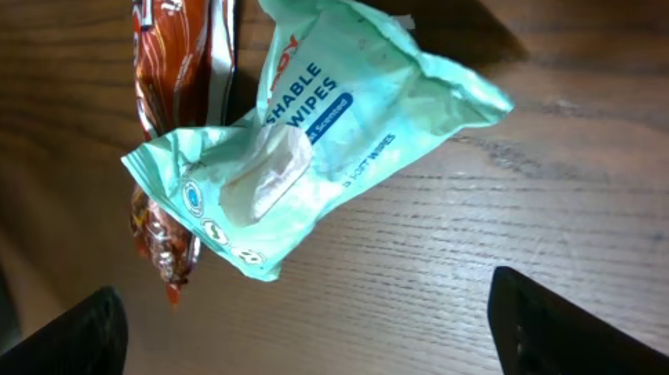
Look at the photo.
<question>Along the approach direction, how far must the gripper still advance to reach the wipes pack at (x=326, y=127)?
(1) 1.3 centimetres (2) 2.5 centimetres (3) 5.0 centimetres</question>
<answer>3</answer>
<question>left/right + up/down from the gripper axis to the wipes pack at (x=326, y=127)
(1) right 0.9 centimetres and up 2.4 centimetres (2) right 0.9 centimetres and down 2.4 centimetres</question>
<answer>1</answer>
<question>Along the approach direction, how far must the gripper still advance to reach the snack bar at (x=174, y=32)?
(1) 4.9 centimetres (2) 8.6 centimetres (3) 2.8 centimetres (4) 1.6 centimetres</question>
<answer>2</answer>
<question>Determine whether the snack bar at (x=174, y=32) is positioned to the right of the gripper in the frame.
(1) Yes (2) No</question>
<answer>2</answer>
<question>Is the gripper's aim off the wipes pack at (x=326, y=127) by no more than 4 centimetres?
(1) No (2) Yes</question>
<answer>2</answer>
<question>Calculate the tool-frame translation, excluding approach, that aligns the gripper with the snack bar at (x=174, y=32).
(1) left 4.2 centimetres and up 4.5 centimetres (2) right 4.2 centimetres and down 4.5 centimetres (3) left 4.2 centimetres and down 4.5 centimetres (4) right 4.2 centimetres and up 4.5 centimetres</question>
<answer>1</answer>
